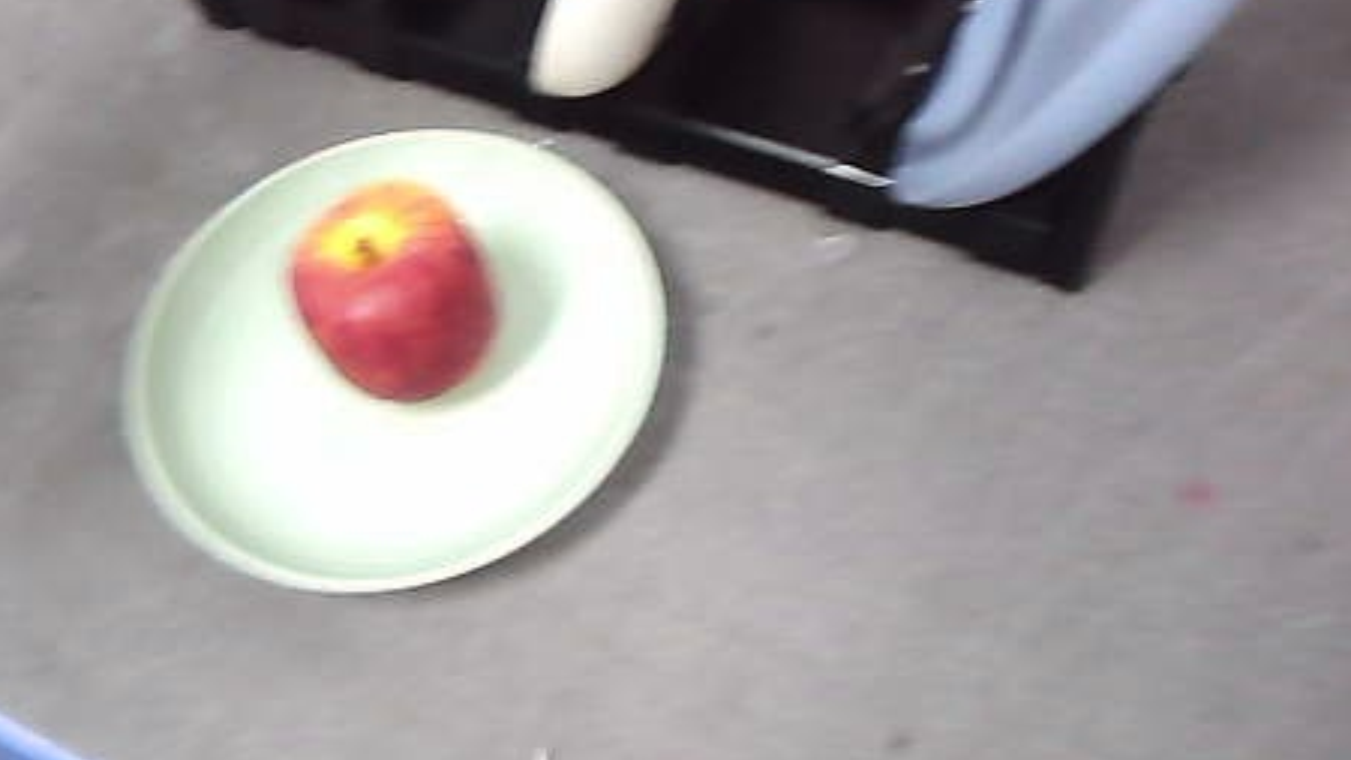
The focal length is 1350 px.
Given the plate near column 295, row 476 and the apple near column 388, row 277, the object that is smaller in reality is the apple.
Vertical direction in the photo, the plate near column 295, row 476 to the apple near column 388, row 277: up.
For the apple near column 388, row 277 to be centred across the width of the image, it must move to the right.
